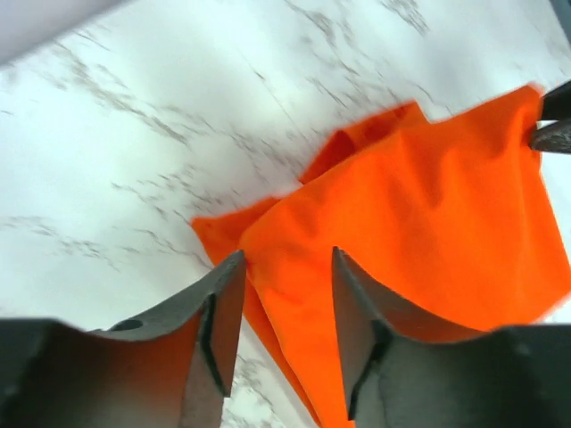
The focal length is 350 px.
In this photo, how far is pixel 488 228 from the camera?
189mm

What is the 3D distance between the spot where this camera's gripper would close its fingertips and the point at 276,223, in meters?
0.025

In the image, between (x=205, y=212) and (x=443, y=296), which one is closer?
(x=443, y=296)

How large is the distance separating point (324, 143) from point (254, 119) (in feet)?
0.187

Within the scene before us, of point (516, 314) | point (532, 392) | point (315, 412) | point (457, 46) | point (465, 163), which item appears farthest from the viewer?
point (457, 46)

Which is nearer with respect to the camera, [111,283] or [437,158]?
[437,158]

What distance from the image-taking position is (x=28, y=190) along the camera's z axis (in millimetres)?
218

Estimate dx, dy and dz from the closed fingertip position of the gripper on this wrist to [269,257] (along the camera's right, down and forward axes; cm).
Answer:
(-0.8, 0.1, 1.6)

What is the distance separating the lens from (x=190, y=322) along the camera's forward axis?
0.076 metres

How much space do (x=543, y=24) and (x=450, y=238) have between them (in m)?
0.307

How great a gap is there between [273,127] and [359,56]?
9.8 cm

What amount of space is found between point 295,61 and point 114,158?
5.97 inches

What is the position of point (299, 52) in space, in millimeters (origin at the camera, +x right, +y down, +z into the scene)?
(7, -128, 273)

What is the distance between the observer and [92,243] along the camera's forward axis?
227 mm

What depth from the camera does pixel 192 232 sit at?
0.801 ft

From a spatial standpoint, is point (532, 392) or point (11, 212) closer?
point (532, 392)

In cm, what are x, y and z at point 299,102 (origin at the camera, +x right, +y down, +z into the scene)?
(0.7, -8.7, 27.1)

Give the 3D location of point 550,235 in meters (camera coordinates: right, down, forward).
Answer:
(0.153, 0.012, 0.203)

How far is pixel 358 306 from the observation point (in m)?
0.097

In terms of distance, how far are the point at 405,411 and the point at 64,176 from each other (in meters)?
0.240

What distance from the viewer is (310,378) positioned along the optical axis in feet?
0.712

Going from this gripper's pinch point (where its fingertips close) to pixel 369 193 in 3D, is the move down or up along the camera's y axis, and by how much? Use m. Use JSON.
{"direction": "up", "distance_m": 0.030}

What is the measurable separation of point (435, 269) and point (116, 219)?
0.201 m

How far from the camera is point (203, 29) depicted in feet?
0.832

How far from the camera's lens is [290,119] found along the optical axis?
0.268 meters

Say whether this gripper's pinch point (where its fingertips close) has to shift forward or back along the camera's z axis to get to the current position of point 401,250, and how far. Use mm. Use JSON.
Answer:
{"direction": "forward", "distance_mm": 40}

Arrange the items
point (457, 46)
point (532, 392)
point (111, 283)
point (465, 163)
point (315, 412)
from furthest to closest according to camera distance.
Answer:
point (457, 46), point (315, 412), point (111, 283), point (465, 163), point (532, 392)
